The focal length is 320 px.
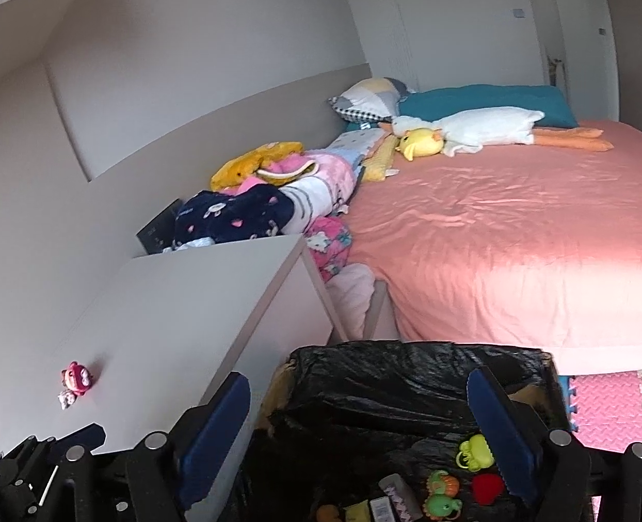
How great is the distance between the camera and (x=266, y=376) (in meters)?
0.350

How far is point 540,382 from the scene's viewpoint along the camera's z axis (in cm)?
23.8

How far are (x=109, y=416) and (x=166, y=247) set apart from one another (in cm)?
54.8

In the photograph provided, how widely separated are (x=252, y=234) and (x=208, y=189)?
15.65 inches

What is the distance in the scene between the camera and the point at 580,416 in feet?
2.053

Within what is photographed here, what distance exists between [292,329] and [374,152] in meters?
1.150

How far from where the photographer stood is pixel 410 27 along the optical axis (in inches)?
81.76

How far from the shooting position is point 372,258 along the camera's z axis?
0.825 m

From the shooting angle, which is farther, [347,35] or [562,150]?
[347,35]

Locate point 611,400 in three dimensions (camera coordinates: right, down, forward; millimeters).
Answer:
(910, 424, 602)

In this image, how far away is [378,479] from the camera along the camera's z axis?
37.5cm

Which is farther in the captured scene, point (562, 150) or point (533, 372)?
point (562, 150)

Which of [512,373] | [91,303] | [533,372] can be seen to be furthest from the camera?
[91,303]

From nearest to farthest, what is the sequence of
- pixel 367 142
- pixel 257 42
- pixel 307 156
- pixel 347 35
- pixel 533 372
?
1. pixel 533 372
2. pixel 307 156
3. pixel 257 42
4. pixel 367 142
5. pixel 347 35

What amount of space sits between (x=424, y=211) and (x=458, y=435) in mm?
700

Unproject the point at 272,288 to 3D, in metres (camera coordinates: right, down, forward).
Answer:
(-0.059, 0.032, 0.375)

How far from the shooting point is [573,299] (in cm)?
59.1

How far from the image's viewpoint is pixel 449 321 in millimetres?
776

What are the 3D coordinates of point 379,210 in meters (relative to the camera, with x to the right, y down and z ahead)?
(0.188, -0.168, 1.021)

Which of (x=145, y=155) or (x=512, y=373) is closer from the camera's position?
(x=512, y=373)

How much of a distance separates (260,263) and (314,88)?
4.721 ft

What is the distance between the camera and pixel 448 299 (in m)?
0.751

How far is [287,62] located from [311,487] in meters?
1.594
